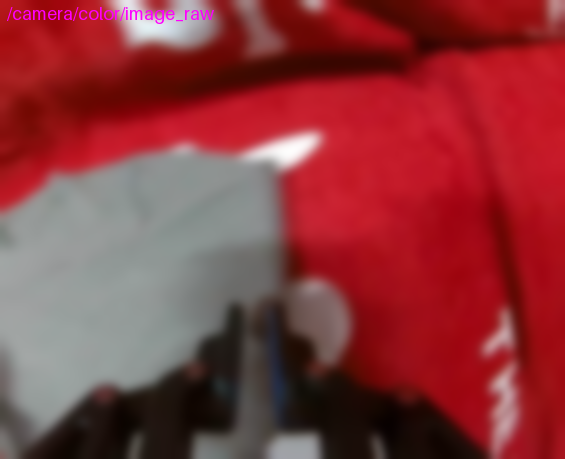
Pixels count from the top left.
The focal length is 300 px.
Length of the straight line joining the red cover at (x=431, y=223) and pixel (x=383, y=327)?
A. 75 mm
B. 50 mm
A.
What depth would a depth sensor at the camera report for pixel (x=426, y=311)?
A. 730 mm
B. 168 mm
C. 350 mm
B.
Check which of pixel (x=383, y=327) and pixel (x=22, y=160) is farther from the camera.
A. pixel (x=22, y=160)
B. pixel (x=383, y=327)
A.
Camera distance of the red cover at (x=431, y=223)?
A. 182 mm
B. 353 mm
A.
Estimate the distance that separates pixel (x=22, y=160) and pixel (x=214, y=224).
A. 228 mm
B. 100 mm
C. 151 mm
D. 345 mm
A.
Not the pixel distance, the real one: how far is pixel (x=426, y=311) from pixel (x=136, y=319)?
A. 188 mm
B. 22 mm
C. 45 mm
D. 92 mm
A.
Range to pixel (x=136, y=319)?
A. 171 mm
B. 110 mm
A.
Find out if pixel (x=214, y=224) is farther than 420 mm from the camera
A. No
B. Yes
A.
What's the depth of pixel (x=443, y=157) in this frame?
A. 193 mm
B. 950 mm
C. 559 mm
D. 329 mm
A.
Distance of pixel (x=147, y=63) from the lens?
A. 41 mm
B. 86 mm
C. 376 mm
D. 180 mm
D.
